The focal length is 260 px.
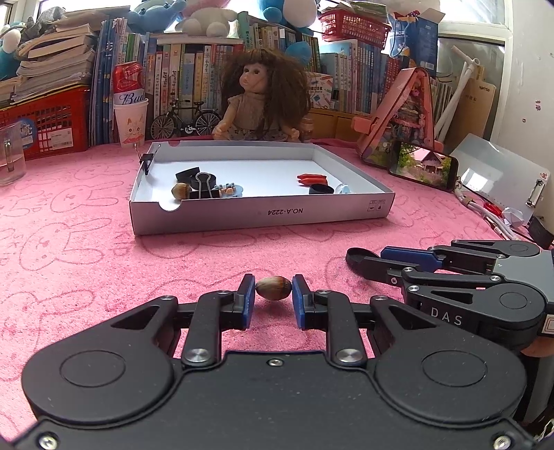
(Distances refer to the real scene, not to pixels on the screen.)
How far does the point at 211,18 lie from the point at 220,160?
40.7cm

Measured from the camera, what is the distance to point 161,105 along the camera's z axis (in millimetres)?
517

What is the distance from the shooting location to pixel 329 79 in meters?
0.604

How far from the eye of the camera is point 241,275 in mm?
194

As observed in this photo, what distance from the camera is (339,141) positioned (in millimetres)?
655

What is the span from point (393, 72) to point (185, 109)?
25.10 inches

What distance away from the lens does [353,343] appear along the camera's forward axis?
0.212 feet

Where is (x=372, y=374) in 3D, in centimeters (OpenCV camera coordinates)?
(2.4, 3.9, 5.3)

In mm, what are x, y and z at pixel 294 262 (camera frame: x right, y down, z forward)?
(16, 37, 216)

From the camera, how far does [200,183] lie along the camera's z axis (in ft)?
0.994

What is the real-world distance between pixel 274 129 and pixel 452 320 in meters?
0.490

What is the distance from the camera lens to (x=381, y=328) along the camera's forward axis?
8.0 centimetres

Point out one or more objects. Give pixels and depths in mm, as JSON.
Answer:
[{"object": "toy bicycle", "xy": [187, 119], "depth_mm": 547}, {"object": "paper cup", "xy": [130, 107], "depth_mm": 411}, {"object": "shallow white box lid", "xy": [263, 215], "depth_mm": 247}, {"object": "brown nut", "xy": [273, 287], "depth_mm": 153}, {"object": "phone", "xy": [424, 165], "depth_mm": 480}, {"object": "doll", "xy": [258, 100], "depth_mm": 497}]

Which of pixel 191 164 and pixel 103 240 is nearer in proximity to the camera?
pixel 103 240

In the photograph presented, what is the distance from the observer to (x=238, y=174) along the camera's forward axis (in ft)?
1.231

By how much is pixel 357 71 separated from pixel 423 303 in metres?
0.709

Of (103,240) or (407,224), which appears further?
(407,224)

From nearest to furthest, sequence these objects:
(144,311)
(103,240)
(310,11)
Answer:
(144,311) < (103,240) < (310,11)
